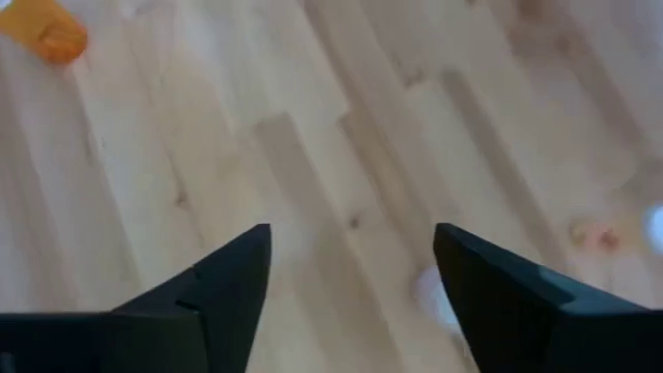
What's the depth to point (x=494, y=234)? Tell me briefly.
Estimated at 22.9 cm.
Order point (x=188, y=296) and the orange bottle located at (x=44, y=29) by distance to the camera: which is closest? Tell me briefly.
Point (x=188, y=296) sits closer.
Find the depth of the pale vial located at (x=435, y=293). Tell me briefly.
It's about 22.2 cm away.
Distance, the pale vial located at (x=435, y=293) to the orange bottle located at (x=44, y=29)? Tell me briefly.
Approximately 31.3 cm.
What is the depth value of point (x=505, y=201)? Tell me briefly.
23.4 cm or so.
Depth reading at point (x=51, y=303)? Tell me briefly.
The depth is 22.1 cm.
